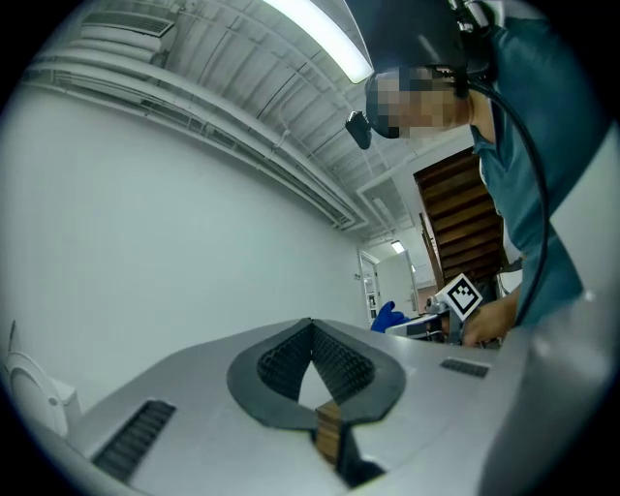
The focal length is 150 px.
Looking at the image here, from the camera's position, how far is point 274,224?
1459 mm

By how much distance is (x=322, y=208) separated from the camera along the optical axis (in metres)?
1.911

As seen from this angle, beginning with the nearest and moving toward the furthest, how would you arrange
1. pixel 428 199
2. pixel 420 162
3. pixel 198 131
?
pixel 198 131, pixel 420 162, pixel 428 199

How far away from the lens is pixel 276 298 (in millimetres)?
1197

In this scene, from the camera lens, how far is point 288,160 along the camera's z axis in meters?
1.607

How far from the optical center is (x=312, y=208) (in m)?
2.062

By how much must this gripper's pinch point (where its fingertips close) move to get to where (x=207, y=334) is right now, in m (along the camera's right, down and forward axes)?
(-0.659, 0.493, 0.626)

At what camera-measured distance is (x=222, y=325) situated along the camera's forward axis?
0.823 m

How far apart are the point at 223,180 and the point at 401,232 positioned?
10.076 feet

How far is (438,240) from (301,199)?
7.399 feet

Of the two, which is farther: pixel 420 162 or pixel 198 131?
pixel 420 162

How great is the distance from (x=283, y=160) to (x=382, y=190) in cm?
157.1

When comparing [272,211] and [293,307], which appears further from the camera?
[272,211]

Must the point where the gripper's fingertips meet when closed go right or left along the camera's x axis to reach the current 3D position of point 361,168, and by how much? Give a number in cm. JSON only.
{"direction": "right", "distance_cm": 67.2}

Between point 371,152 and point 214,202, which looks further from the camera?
point 371,152

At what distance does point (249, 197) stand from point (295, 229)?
61.6 centimetres

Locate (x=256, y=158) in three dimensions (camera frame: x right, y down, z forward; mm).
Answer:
(-560, -938, 1321)

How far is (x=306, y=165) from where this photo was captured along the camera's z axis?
4.354 ft

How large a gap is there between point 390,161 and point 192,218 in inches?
88.68

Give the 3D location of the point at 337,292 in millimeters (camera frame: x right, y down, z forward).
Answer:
(356, 568, 1850)

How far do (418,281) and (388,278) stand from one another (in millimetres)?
2868

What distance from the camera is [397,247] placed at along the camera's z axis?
10.286 ft

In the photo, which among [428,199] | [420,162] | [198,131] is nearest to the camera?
[198,131]

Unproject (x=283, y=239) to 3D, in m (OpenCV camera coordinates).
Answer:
(-0.276, -0.092, 1.472)

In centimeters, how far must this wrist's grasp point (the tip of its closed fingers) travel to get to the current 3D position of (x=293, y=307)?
128.0

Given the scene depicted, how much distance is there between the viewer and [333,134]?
134.9cm

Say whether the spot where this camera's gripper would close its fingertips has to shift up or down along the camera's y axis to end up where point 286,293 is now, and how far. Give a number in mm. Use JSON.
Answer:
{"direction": "down", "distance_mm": 350}
